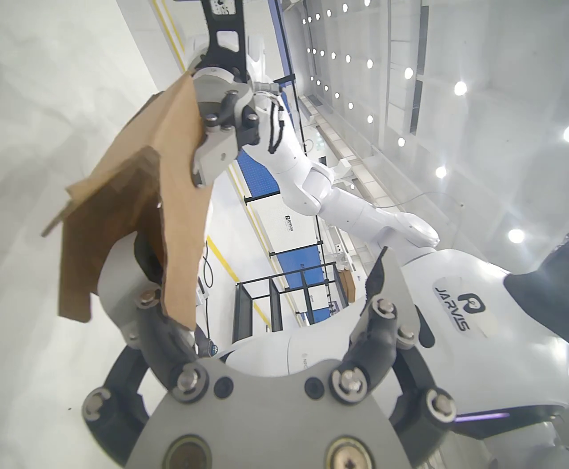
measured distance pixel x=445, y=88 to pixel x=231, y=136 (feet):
16.7
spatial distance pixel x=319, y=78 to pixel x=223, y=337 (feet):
24.7
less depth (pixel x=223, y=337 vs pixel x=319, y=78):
pixel x=223, y=337
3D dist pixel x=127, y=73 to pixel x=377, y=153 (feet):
20.8
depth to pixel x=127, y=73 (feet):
1.2
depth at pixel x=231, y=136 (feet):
0.5
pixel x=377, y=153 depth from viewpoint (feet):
18.2
